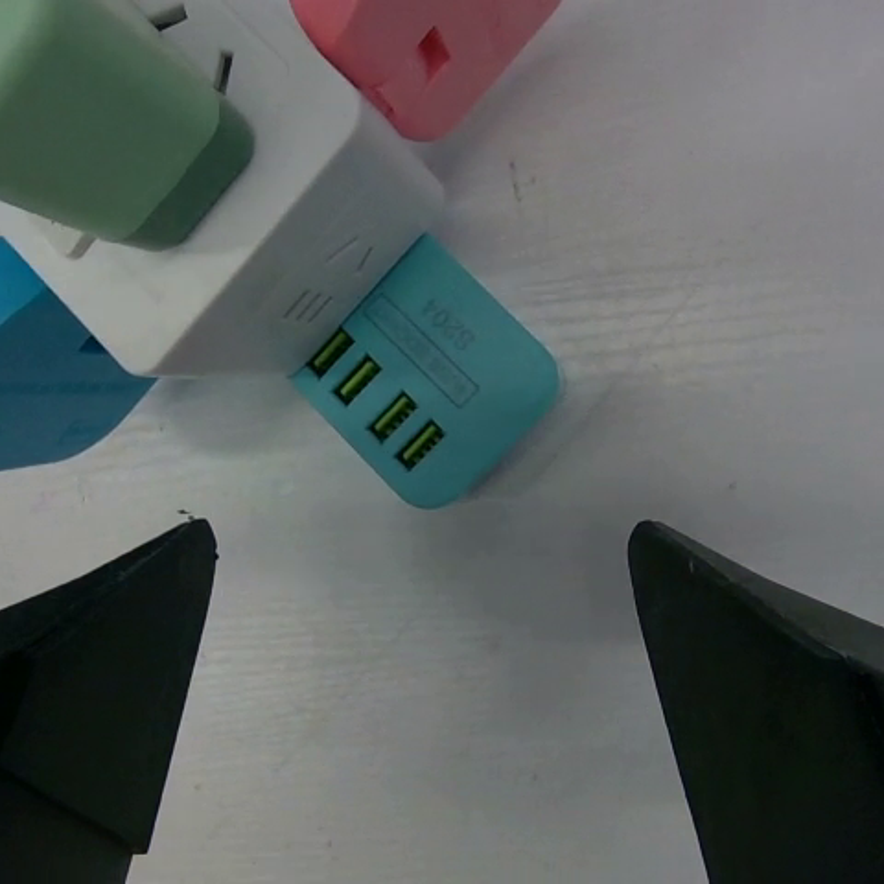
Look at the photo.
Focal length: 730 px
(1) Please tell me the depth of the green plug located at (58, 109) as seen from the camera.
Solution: Maybe 7.8 cm.
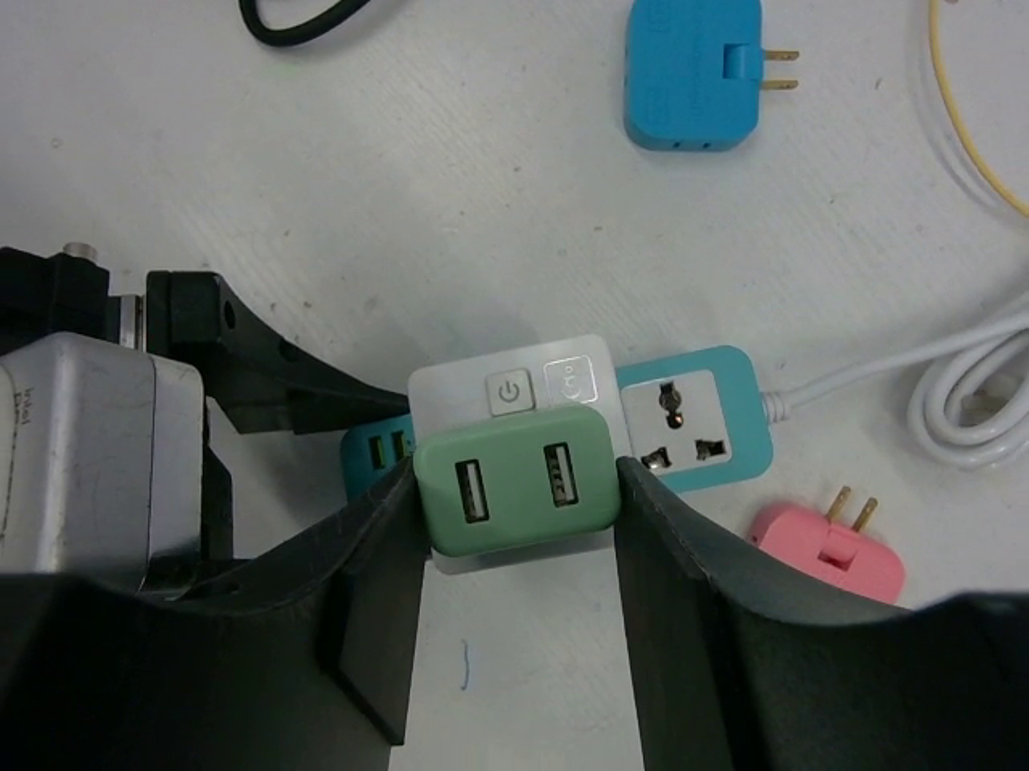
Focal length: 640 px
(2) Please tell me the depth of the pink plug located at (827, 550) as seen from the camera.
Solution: Maybe 27.0 cm.
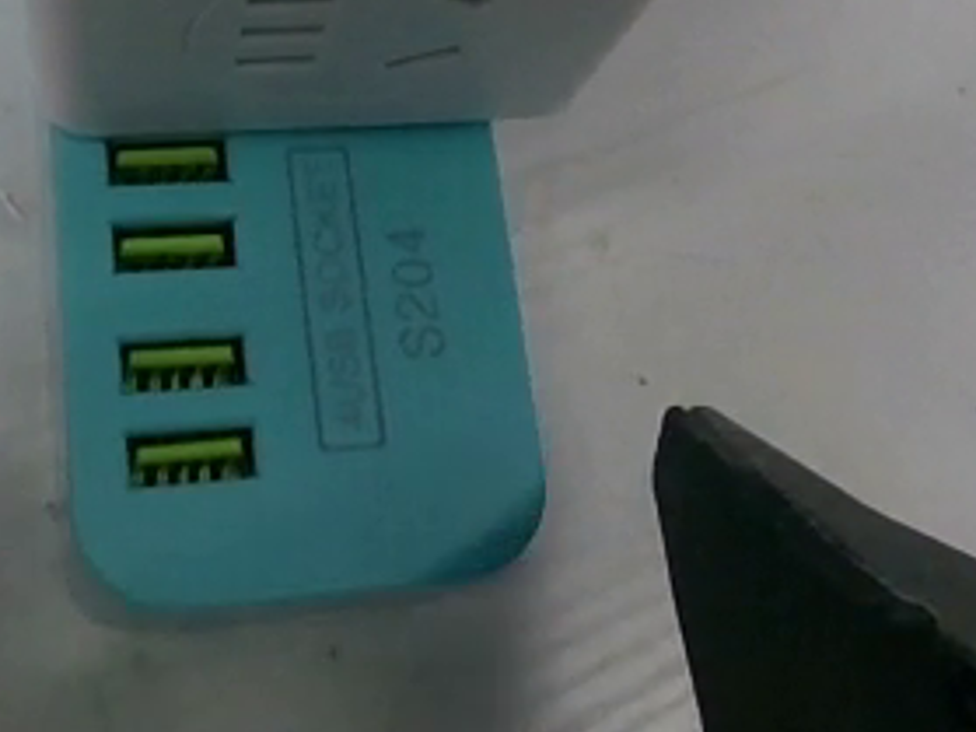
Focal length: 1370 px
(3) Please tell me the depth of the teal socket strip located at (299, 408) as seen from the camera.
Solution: Maybe 13.8 cm.
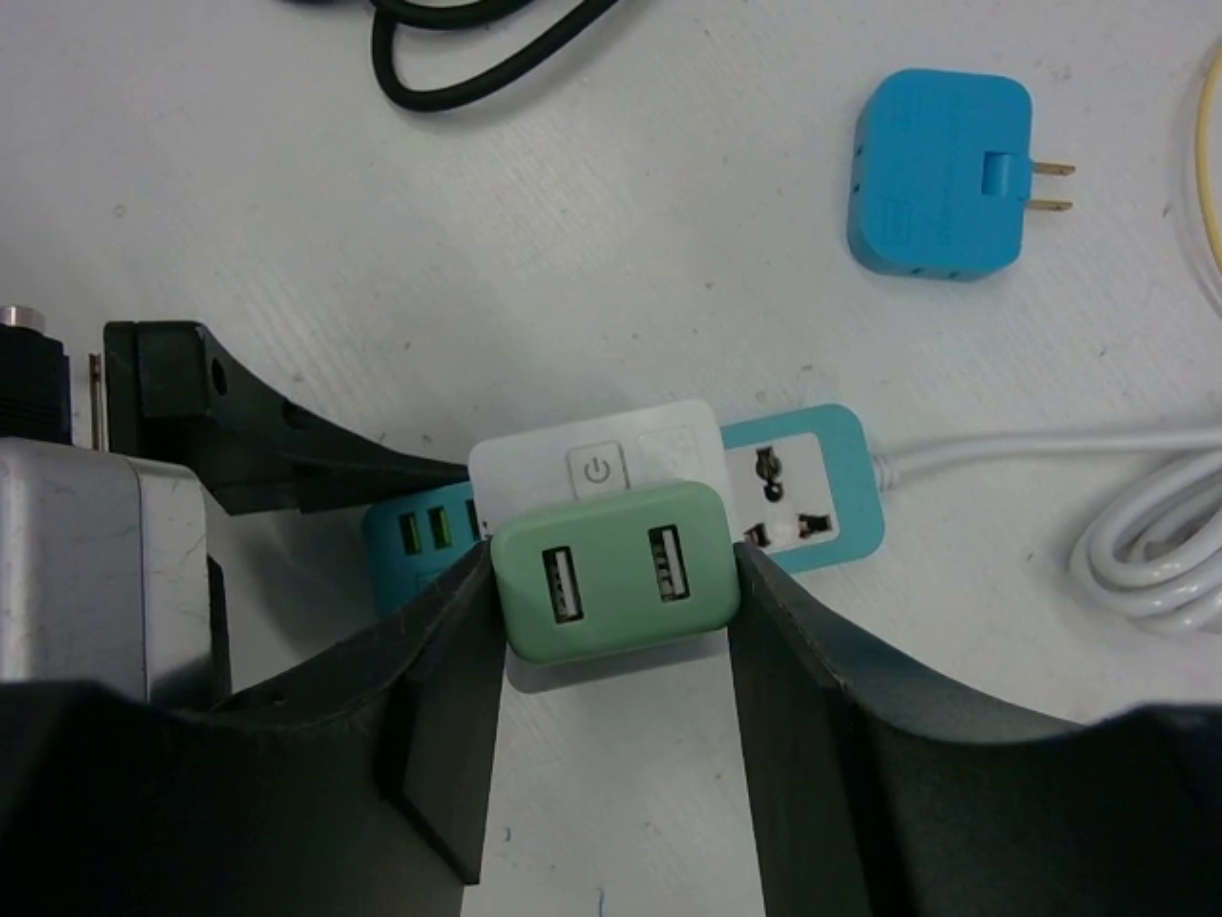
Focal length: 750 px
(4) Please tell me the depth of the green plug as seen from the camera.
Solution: Maybe 12.6 cm.
